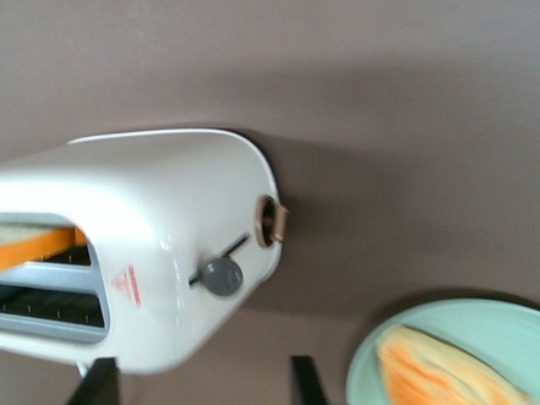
What is the separation between the fingertips and the button located at (222,277), in mm? approximately 108 mm
